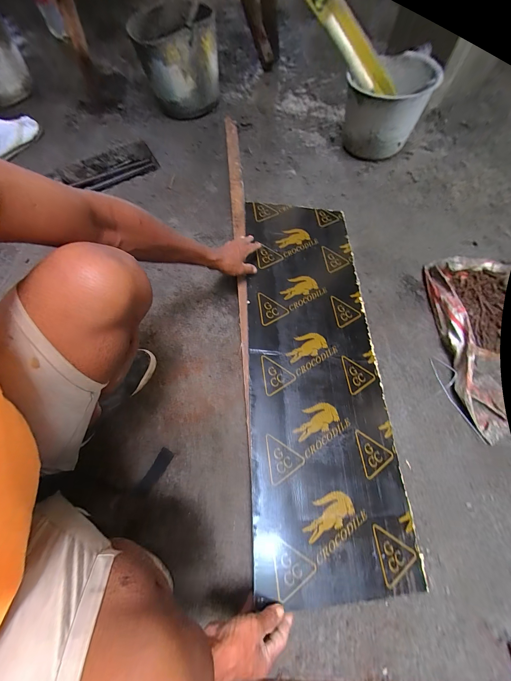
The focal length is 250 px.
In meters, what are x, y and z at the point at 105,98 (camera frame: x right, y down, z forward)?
(-0.567, -0.917, 0.945)

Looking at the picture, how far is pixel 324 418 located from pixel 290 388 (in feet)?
0.319

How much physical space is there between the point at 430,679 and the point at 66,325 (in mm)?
774

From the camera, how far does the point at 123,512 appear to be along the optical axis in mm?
504

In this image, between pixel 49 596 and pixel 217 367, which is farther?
pixel 217 367

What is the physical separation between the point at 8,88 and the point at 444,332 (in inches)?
67.99

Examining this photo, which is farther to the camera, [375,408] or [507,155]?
[507,155]

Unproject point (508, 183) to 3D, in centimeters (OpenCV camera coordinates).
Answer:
(85.2, -53.0, 83.9)

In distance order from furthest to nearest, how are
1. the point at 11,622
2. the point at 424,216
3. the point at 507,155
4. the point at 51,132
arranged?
the point at 51,132, the point at 507,155, the point at 424,216, the point at 11,622

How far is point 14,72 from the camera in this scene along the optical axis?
93.8 centimetres

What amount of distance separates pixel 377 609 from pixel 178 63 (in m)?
1.513

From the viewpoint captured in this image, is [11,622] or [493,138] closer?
[11,622]

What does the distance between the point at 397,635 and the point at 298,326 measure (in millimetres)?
595

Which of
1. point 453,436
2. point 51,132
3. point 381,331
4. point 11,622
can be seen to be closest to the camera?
point 11,622

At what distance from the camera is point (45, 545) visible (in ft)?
0.902

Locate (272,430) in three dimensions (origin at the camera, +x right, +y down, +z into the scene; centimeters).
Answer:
(3.6, 18.8, 51.9)

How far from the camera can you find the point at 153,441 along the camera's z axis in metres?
0.565

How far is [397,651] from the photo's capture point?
42.6cm

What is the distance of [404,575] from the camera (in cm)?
45.3

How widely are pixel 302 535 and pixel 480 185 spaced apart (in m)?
1.154

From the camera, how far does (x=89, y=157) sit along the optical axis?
944mm

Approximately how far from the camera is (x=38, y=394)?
0.302 metres

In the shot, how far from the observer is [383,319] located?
67.2 centimetres
